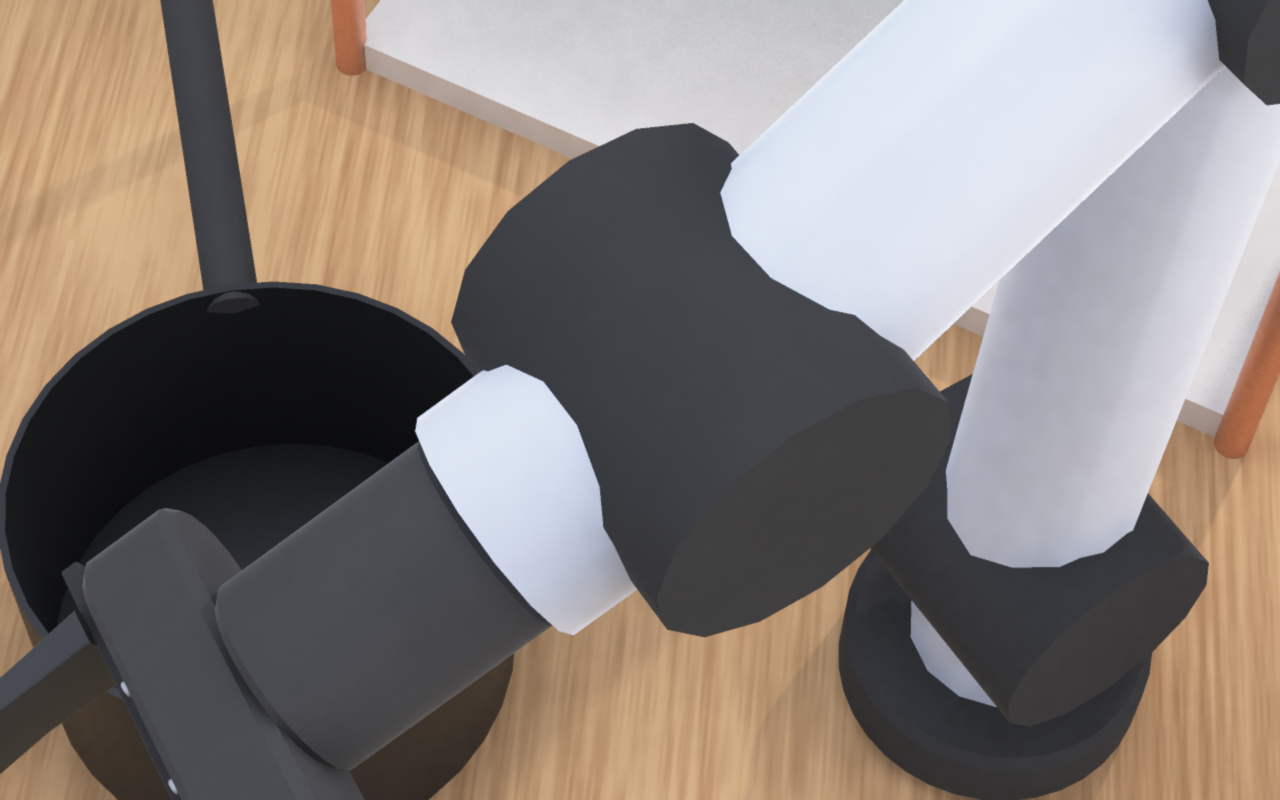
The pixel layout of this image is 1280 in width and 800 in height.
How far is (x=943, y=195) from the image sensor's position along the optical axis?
0.71 meters

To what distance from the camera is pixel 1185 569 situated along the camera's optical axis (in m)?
1.01

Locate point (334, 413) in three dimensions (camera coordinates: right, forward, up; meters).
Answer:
(-0.131, 1.154, -0.006)

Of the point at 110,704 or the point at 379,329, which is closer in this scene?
the point at 110,704

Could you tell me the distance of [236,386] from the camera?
3.726ft

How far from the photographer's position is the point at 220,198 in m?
1.10

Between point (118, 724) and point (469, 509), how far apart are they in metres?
0.34

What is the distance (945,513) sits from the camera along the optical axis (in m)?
1.01

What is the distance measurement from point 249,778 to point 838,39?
26.38 inches

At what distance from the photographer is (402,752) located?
1035mm

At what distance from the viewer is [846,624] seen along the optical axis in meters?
1.10

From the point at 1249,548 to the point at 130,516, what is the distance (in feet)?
1.58

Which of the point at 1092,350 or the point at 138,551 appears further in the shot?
the point at 1092,350

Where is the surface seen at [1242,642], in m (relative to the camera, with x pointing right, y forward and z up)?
(0.255, 1.142, -0.103)

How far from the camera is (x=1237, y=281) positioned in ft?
4.03

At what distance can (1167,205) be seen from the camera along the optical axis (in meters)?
0.82

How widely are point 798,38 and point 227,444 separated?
1.136ft

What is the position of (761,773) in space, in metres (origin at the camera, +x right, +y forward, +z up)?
(0.050, 1.100, -0.152)

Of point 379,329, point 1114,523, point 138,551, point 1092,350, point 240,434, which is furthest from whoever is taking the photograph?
point 240,434

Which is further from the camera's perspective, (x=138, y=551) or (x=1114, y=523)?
(x=1114, y=523)

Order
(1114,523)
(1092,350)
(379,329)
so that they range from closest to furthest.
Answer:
(1092,350)
(1114,523)
(379,329)

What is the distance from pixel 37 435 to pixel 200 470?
120 mm

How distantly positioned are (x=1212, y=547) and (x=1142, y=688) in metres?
0.10
